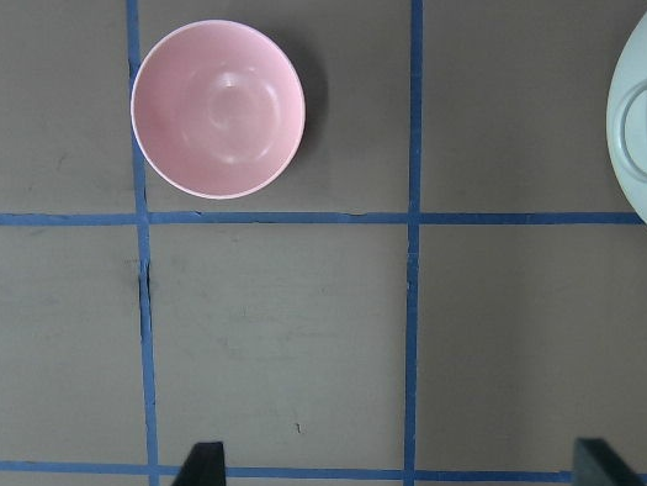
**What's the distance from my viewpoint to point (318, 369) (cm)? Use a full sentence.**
The range from the camera to point (318, 369) is 51.7 centimetres.

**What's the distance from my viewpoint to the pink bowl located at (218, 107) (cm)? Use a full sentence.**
The range from the camera to the pink bowl located at (218, 107) is 48.7 centimetres.

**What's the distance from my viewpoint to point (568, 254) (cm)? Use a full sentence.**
The range from the camera to point (568, 254) is 48.4 centimetres.

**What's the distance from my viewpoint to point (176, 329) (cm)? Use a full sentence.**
The range from the camera to point (176, 329) is 52.5 centimetres.

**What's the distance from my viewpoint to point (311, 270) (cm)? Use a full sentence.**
The range from the camera to point (311, 270) is 50.7 centimetres.

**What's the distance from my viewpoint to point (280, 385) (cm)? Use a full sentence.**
The range from the camera to point (280, 385) is 52.3 centimetres.

